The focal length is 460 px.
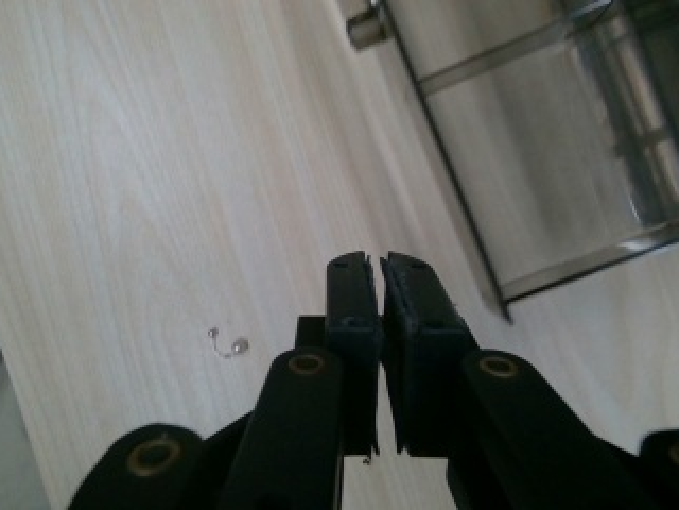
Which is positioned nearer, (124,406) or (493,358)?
(493,358)

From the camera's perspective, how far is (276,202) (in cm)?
19.0

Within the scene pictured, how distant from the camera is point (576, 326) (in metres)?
0.191

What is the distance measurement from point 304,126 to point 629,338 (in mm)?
160

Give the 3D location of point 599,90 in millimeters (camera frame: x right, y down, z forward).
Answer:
(108, -68, 192)

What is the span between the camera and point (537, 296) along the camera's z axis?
191 mm

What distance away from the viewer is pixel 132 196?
189 millimetres

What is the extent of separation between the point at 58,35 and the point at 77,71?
1.7 centimetres

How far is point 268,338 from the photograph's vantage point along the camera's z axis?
0.619 ft

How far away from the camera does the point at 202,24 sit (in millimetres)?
190

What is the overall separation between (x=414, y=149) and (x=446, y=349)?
13.2cm

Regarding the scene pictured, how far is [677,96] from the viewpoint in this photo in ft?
0.632

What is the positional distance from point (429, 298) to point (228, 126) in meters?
0.138

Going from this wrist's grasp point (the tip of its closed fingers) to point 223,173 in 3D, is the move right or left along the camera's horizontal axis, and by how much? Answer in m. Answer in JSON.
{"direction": "left", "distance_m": 0.054}

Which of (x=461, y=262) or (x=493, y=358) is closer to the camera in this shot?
(x=493, y=358)

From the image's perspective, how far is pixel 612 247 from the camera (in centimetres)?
19.2

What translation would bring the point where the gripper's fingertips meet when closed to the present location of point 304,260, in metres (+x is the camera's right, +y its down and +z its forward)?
(-0.020, -0.004, 0.077)

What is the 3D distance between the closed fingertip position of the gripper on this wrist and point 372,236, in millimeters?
79

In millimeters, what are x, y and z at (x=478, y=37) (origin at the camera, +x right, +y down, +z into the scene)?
(58, -91, 192)

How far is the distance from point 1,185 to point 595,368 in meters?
0.258

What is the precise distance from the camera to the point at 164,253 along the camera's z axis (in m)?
0.188

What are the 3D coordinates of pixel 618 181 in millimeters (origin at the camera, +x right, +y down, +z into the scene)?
(115, -30, 192)

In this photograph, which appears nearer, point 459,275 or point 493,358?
point 493,358

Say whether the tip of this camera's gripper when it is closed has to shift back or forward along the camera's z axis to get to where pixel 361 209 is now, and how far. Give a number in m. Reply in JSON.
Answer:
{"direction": "forward", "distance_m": 0.078}

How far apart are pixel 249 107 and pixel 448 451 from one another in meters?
0.157
